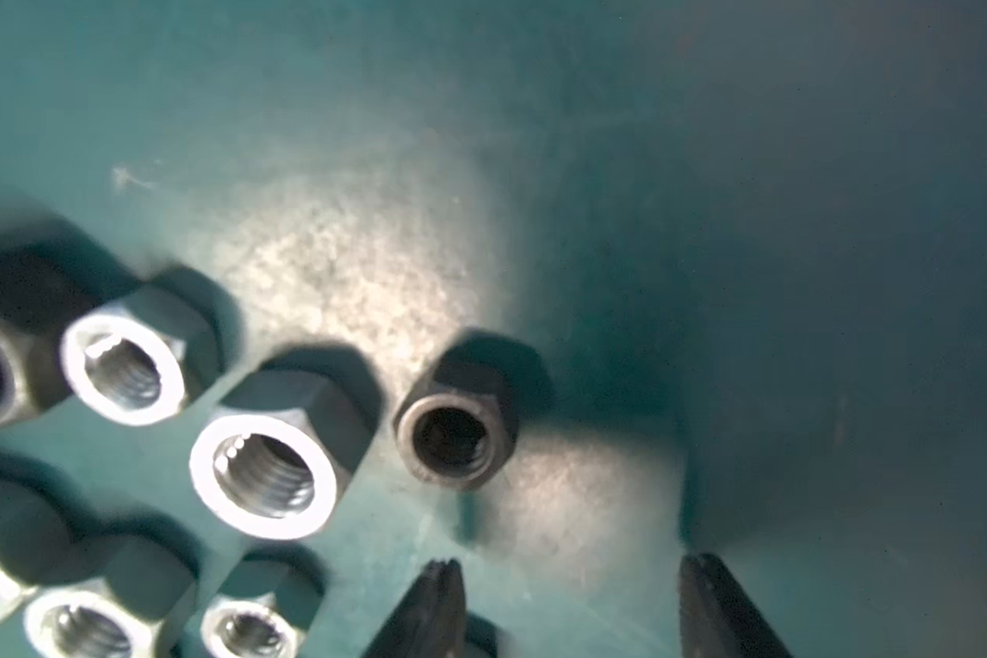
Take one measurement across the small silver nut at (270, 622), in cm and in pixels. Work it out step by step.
Real size ≈ 1.9 cm
Edge pixels: (215, 595), (304, 639)
Size in pixels = sqrt((304 - 215)^2 + (639 - 595)^2) = 99 px
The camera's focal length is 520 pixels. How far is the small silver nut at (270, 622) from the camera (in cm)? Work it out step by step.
Depth = focal length * real size / size in pixels = 520 * 1.9 / 99 = 10.0 cm
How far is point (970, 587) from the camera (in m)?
0.101
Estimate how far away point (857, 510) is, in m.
0.096
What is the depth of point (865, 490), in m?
0.094
